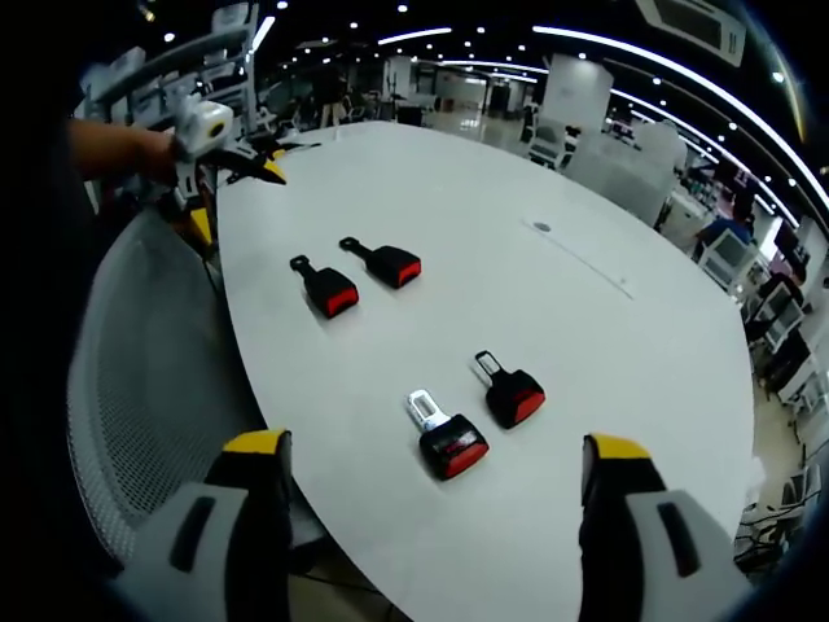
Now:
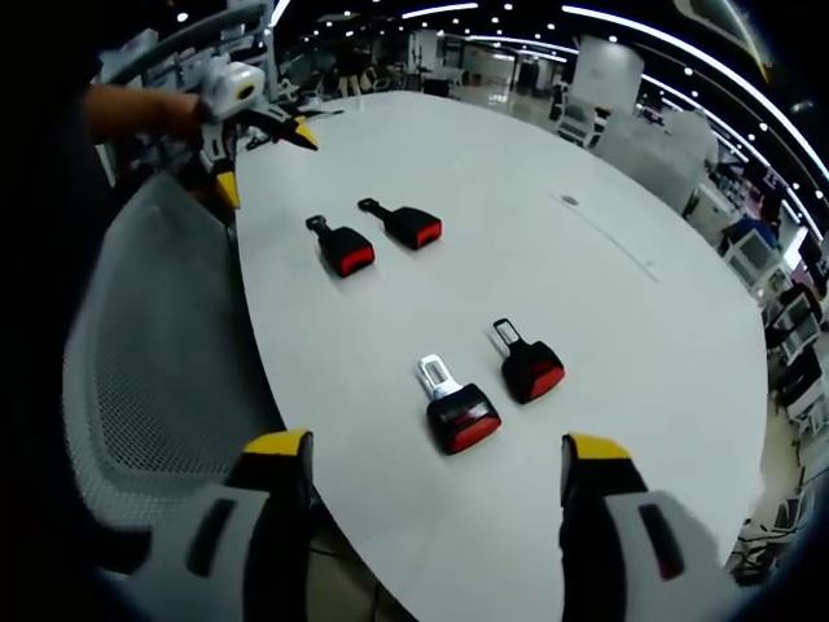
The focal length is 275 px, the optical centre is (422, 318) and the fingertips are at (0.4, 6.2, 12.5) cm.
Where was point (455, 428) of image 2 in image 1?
[447, 456]
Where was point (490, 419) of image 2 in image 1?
[478, 445]
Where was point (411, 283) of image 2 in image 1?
[394, 322]
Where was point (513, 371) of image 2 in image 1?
[496, 399]
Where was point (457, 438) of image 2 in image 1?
[450, 465]
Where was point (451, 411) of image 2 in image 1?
[442, 441]
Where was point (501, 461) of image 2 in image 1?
[492, 483]
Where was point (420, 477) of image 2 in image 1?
[416, 501]
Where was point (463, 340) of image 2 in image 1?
[447, 373]
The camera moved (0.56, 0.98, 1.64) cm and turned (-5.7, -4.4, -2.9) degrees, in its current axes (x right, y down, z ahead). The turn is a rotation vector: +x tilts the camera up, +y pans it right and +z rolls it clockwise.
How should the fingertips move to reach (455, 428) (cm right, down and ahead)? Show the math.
Same point in image 1: (447, 456)
Lens distortion: small
With the camera's turn undone = (447, 456) rotated by (5.7, 4.4, 2.9) degrees = (461, 426)
Parallax in x = 461 − 455 = 6 px, too small to triangulate
Estimated depth ≈ 19.7 cm
Right of the camera ≈ 2.5 cm
Down from the camera ≈ 8.3 cm
From the fingertips = (right, down, depth) − fingertips = (2.5, 8.3, 19.7) − (0.4, 6.2, 12.5) = (2.1, 2.1, 7.2) cm
If I closed now, would that point be between the fingertips? no
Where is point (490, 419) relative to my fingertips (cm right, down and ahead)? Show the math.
Same point in image 1: (478, 445)
Lens distortion: small
With the camera's turn undone = (478, 445) rotated by (5.7, 4.4, 2.9) degrees = (492, 418)
Parallax in x = 492 − 490 = 2 px, too small to triangulate
Estimated depth ≈ 20.3 cm
Right of the camera ≈ 5.3 cm
Down from the camera ≈ 7.9 cm
From the fingertips = (right, down, depth) − fingertips = (5.3, 7.9, 20.3) − (0.4, 6.2, 12.5) = (4.9, 1.7, 7.8) cm
If I closed now, would that point be between the fingertips? no
